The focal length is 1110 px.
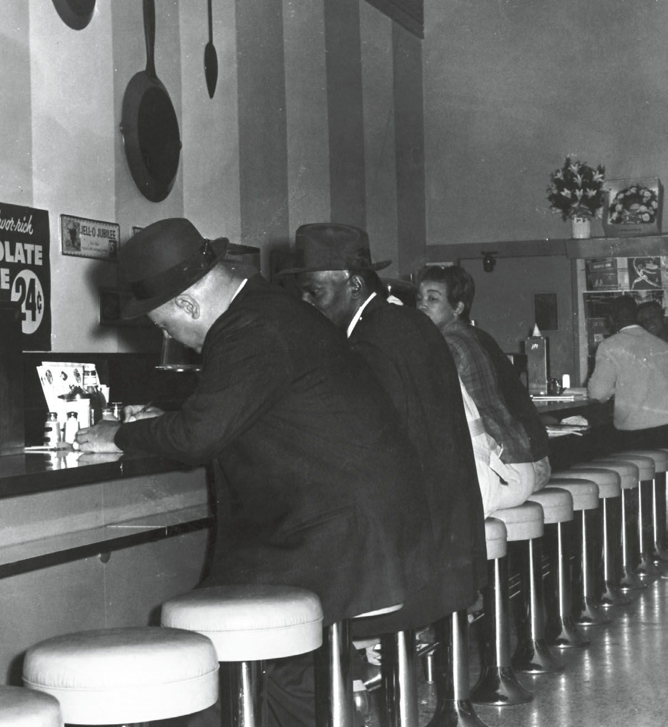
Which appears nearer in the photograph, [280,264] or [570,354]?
[280,264]

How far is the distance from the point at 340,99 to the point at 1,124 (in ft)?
12.3

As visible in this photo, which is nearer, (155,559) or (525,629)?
(155,559)

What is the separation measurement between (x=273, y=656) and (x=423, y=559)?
1.63 feet

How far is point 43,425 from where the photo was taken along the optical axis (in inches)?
156

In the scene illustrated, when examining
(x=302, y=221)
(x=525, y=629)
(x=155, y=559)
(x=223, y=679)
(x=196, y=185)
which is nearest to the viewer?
(x=223, y=679)

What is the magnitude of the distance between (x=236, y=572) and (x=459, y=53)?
7385 millimetres

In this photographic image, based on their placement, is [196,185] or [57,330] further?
[196,185]

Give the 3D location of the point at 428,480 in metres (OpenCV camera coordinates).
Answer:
(0.25, 0.31, 2.97)

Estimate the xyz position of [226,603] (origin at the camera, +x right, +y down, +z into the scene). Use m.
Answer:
(-0.21, 0.47, 2.19)

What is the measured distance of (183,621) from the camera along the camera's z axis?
219cm

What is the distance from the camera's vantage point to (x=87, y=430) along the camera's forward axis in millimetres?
2842

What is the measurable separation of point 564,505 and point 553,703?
0.77m

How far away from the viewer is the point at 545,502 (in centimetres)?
423

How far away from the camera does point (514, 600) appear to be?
206 inches

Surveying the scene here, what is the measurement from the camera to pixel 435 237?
8984 mm

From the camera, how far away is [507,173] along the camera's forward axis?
29.0 ft

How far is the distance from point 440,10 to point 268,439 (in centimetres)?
745

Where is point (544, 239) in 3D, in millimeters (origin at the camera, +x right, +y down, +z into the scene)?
(1643, -970, 8680)

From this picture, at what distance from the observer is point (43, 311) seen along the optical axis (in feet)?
15.0

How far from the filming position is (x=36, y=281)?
14.9ft

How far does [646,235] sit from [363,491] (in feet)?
21.2

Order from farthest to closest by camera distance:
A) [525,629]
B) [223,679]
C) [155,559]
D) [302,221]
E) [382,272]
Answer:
1. [382,272]
2. [302,221]
3. [525,629]
4. [155,559]
5. [223,679]
